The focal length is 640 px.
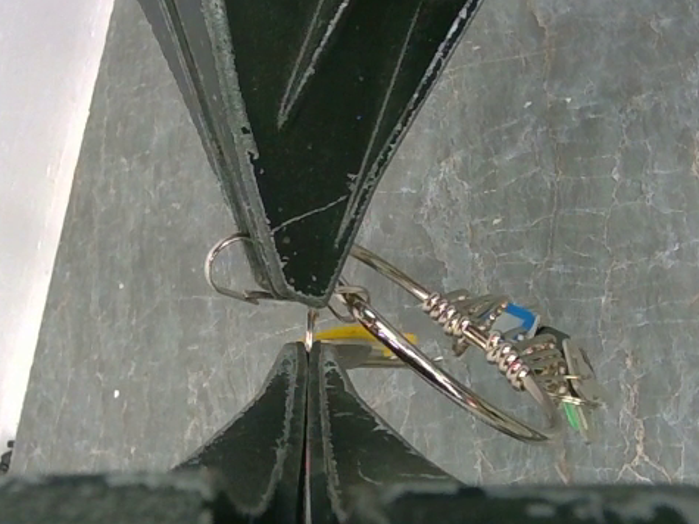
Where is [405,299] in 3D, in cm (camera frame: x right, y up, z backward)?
(3.5, -2.4, -40.9)

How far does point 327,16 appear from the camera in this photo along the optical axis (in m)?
0.121

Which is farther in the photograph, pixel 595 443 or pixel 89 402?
pixel 89 402

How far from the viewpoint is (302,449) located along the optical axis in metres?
0.086

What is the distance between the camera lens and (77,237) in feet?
2.084

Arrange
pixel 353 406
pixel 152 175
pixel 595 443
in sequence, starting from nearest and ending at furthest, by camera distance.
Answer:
pixel 353 406 < pixel 595 443 < pixel 152 175

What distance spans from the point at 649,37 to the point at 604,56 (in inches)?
0.95

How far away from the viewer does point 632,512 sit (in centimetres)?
3.2

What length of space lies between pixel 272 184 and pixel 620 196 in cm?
27.8

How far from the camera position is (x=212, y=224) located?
52.5cm

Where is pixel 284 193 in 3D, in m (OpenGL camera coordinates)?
(-0.013, 0.013, -0.124)

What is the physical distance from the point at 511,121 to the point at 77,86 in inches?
19.70

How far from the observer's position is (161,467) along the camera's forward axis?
50.2 cm

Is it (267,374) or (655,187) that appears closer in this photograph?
(655,187)

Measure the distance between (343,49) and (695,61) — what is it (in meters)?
0.290

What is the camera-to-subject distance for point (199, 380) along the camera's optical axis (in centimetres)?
49.7

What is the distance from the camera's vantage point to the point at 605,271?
1.134 ft
